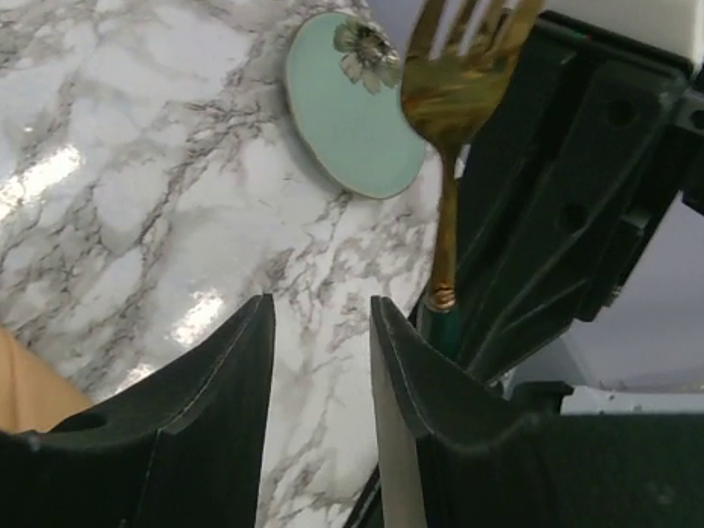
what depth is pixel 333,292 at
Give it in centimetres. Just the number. 56.3
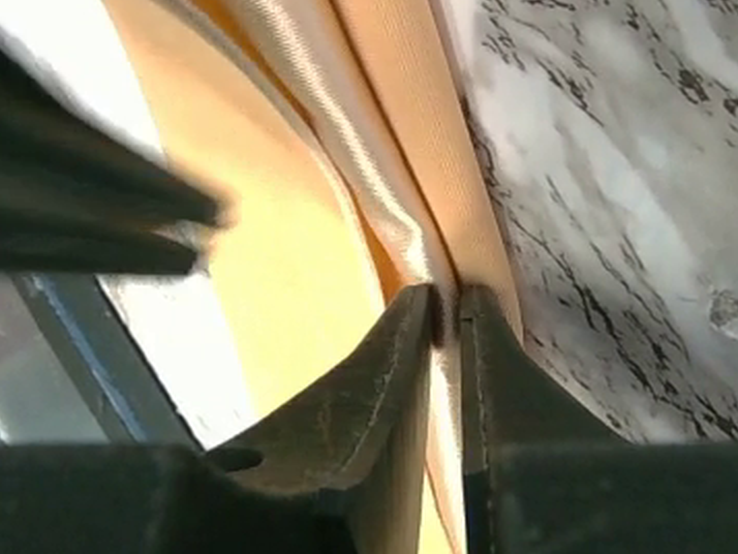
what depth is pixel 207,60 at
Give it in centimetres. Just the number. 15.8
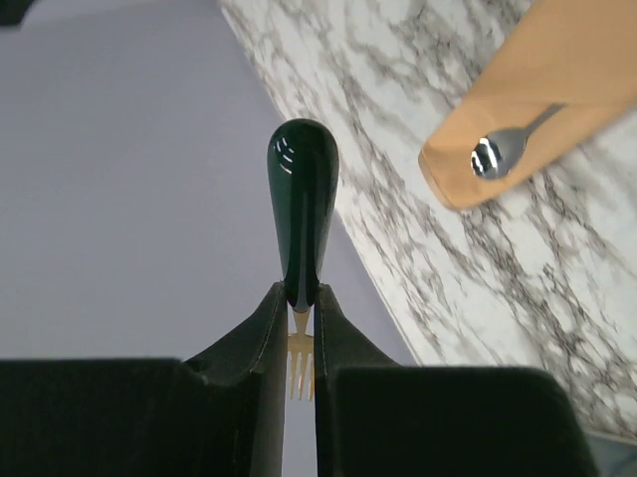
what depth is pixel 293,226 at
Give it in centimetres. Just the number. 10.1
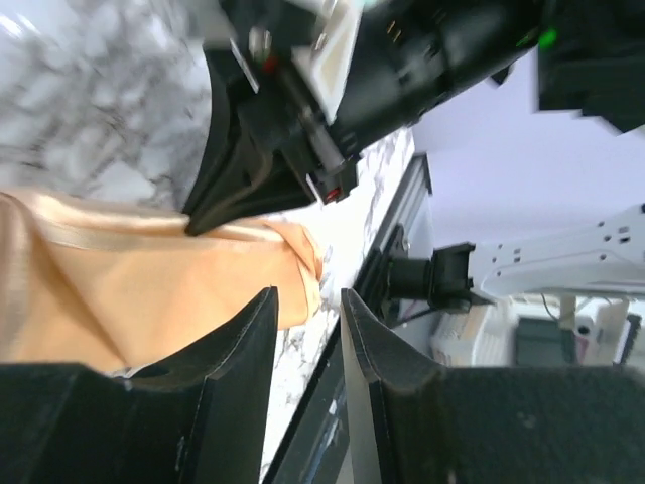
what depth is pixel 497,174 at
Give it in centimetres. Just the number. 74.1
